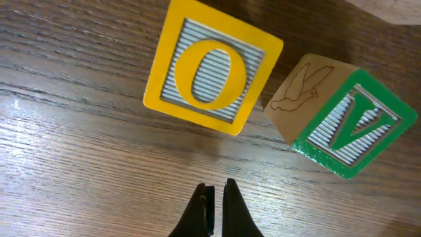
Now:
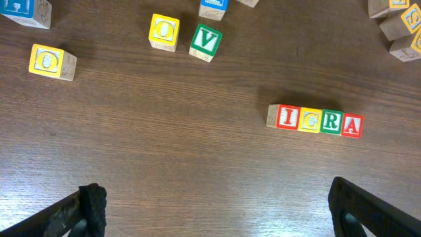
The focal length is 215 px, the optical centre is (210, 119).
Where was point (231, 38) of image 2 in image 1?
[395, 81]
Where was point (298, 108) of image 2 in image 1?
out of view
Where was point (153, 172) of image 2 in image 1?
out of view
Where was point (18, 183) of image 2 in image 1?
out of view
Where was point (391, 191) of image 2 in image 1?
out of view
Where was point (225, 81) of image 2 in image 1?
[328, 179]
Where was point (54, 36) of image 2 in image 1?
out of view
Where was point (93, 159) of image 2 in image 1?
out of view
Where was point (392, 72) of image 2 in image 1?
out of view
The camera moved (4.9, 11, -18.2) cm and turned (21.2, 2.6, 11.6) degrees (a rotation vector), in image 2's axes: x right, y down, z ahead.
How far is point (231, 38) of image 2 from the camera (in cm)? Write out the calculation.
In image 1: (395, 81)
Lens distortion: small
Corrected for the turn = (395, 81) rotated by (-21.2, -2.6, -11.6) degrees = (371, 127)
Parallax in x = 371 - 231 = 140 px
Pixels from centre = 371 - 210 = 161 px
Depth = (focal length * move right - pixels from centre * move ahead) / parallax = (215 * 4.9 - 161 * (-18.2)) / 140 = (1053.5 - (-2930.2)) / 140 = 3983.7 / 140 = 28.5 cm
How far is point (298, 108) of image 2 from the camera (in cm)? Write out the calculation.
In image 1: out of view, so can't triangulate
Depth ~ 26.8 cm
